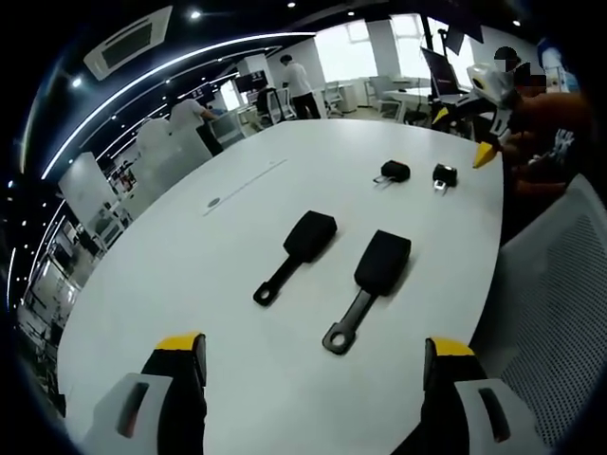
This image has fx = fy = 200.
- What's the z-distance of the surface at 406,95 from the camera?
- 127.3 cm
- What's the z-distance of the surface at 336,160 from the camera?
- 47.6 cm
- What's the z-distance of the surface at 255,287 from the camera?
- 27.2 cm
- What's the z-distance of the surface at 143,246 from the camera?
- 46.8 cm
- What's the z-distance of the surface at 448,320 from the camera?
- 17.4 cm
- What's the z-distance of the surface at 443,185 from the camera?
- 31.8 cm
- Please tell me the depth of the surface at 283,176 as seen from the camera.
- 48.1 cm
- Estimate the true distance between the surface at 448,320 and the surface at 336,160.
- 43.0 cm
